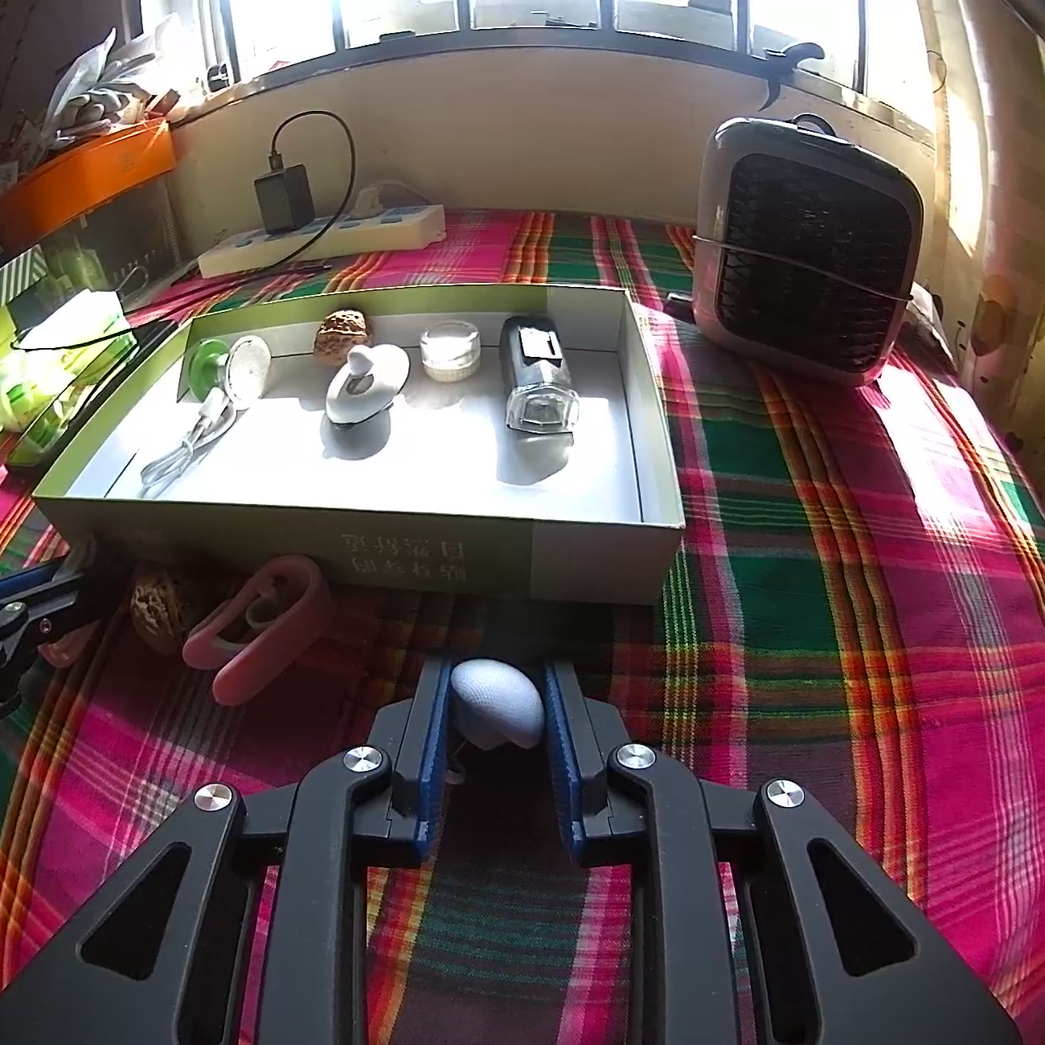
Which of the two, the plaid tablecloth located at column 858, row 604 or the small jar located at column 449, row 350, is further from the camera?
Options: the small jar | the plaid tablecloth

the small jar

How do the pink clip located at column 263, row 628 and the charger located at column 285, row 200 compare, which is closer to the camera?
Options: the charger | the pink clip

the pink clip

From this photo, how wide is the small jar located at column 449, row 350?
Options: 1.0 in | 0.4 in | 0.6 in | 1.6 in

1.0 in

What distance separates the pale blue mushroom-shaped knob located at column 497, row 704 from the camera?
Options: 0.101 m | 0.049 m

0.101 m

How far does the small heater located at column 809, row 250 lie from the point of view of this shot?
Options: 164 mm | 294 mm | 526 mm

164 mm

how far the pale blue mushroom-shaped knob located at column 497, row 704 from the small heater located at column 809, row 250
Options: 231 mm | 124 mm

231 mm

